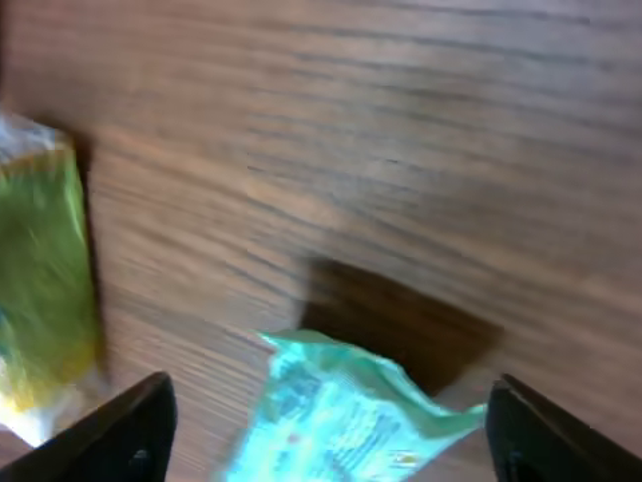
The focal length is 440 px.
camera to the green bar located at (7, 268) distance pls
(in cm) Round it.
16 cm.
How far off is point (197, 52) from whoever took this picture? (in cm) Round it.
The depth is 16 cm.
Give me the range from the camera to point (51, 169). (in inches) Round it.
I'd say 7 in.
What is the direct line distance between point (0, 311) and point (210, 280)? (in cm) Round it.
About 8 cm apart.
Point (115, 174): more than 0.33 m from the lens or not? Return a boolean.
false
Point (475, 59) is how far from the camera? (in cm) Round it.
The depth is 14 cm.
